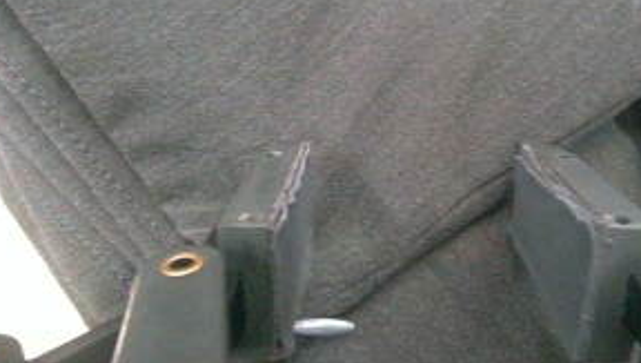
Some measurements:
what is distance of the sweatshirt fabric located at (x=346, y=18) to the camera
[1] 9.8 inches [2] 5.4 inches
[2]
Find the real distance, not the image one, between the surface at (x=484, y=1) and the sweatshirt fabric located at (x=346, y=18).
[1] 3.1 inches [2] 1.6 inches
[2]
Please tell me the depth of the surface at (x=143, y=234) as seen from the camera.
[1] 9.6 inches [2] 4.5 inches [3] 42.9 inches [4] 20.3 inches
[2]
